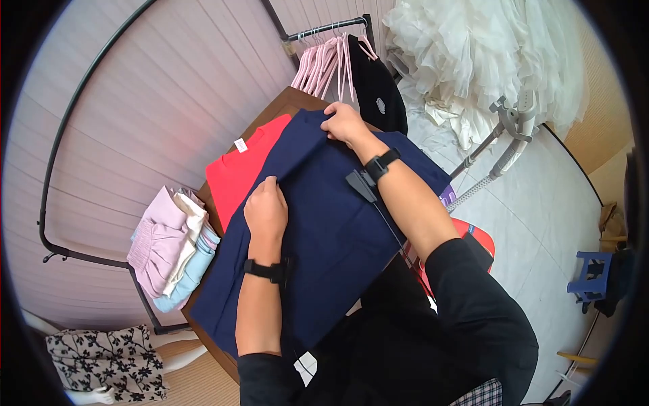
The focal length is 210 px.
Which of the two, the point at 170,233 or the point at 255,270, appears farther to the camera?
the point at 170,233

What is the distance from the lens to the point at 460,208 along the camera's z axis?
98.7 centimetres

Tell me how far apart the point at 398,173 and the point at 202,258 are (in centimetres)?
47.6

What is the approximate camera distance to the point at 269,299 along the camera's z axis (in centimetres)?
29.9

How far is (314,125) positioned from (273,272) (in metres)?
0.316

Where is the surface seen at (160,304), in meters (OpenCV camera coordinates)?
(-0.470, 0.301, 0.410)

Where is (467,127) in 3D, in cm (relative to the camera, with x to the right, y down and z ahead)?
(88.9, -44.6, 99.8)

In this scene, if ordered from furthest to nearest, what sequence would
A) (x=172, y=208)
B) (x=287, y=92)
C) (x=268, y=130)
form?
(x=287, y=92)
(x=268, y=130)
(x=172, y=208)

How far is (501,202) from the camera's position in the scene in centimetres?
91.9

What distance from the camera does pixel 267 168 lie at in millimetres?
442

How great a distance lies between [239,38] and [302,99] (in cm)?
27.9

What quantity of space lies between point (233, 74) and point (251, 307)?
59.0 cm

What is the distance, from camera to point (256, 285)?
0.300m

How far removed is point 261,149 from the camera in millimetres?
509

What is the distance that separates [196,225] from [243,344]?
0.293 meters

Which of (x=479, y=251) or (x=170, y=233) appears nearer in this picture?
(x=170, y=233)

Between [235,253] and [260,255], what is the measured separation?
6.12 inches

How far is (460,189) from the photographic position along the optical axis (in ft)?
3.380

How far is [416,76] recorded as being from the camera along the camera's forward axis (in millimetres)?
925

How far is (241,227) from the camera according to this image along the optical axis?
45.1 cm

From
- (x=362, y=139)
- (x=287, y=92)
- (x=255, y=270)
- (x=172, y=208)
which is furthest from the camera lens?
(x=287, y=92)

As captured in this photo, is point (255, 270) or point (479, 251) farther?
point (479, 251)

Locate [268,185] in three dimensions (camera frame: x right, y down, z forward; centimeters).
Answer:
(-9.3, -2.6, 35.2)
